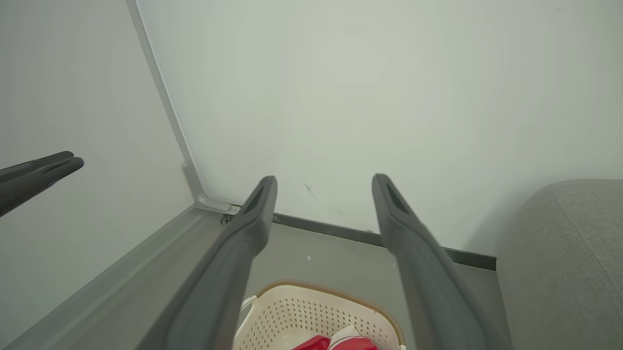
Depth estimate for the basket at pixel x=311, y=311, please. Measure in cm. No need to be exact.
51 centimeters
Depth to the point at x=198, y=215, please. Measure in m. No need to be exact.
0.95 meters
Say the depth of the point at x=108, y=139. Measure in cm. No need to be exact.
65 centimeters
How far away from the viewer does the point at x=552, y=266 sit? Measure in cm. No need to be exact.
31 centimeters
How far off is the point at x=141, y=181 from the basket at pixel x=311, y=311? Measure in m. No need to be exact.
0.65 meters
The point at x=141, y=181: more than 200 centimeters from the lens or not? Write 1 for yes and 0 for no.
0
